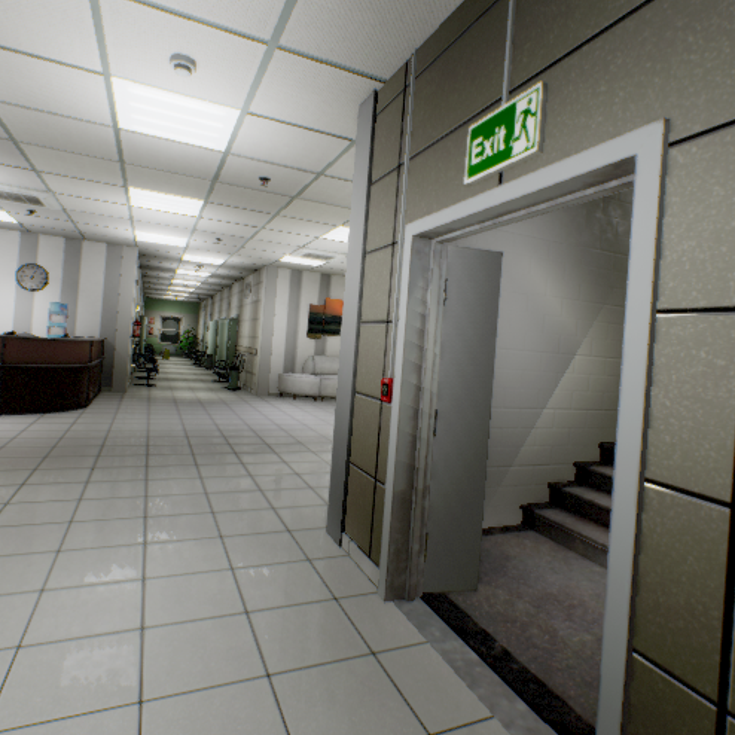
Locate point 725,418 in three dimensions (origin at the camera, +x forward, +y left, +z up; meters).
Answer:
(1.26, -0.92, -0.13)

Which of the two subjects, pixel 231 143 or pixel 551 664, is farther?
pixel 231 143

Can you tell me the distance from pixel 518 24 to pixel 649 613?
229 centimetres

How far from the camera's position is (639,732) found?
1.45 meters

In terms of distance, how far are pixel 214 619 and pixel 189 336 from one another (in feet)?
87.6

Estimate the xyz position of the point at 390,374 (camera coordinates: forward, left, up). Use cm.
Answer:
(292, -14, -3)

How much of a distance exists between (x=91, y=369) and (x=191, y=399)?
2.23 metres

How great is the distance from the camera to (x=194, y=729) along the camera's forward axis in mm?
1803

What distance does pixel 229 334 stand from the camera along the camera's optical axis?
1664 cm

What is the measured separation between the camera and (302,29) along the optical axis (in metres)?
2.71

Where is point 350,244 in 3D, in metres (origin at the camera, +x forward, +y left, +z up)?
(3.58, 0.13, 0.95)

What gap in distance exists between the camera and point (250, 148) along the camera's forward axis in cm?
452

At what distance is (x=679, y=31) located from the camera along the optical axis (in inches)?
54.3

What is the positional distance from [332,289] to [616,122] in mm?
11291

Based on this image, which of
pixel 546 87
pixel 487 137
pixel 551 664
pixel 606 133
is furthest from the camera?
pixel 551 664

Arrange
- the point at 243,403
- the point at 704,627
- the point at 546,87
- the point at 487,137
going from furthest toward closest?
1. the point at 243,403
2. the point at 487,137
3. the point at 546,87
4. the point at 704,627

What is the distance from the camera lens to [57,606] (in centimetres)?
248

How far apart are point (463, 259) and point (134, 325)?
10.6 m

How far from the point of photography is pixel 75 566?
289 cm

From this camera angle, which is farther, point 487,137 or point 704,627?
point 487,137

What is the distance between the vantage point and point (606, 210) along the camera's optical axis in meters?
4.45

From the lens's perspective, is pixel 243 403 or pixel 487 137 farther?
pixel 243 403

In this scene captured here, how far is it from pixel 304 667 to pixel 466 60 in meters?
3.01
